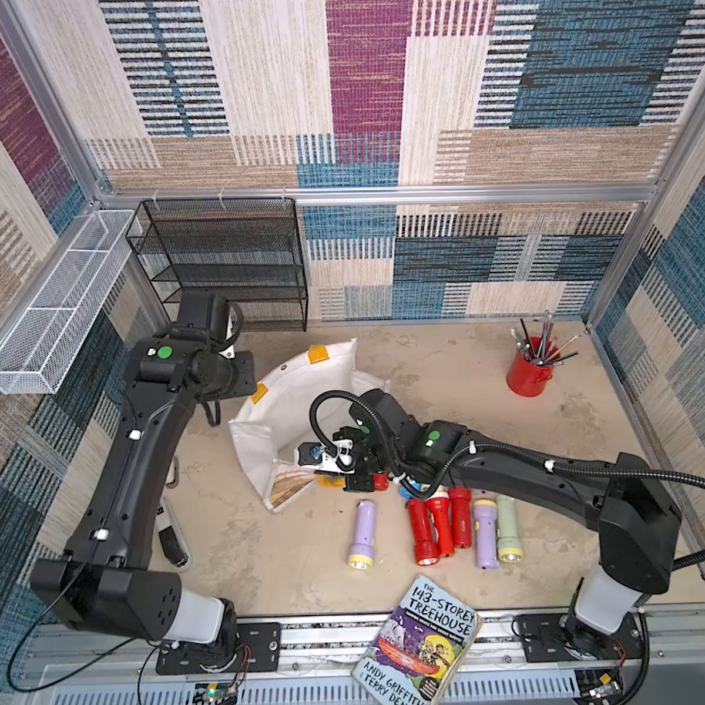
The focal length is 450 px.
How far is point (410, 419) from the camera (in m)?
0.64
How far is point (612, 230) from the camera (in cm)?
106.1
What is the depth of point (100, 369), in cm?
96.9
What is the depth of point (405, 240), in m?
1.08
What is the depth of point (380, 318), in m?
1.27
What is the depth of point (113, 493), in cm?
42.3
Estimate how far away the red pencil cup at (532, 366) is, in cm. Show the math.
True span ~ 14.7 cm
Edges: (518, 394), (545, 338)
Span in the image = sqrt((545 - 518)**2 + (394 - 338)**2) = 62 px
Depth = focal length * true span / span in the image = 450 * 14.7 / 62 = 106.7 cm
